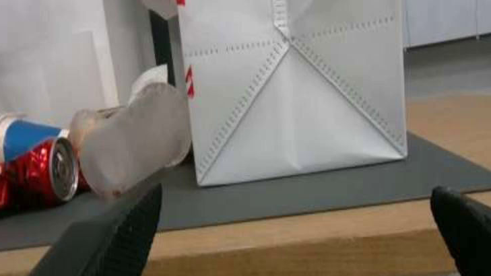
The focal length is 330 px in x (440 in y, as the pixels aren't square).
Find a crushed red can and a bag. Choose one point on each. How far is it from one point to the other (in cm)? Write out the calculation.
Crushed red can: pixel (40, 178), depth ≈ 33.4 cm
Bag: pixel (289, 20), depth ≈ 29.5 cm
Difference in the image plane ≈ 27.4 cm
Depth difference = 33.4 − 29.5 = 3.9 cm
Straight-line distance = √(difference in the image plane² + depth difference²) = √(27.4² + 3.9²) = 27.7 cm
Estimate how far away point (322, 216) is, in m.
0.215
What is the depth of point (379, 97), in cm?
29.2
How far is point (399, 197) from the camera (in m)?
0.220
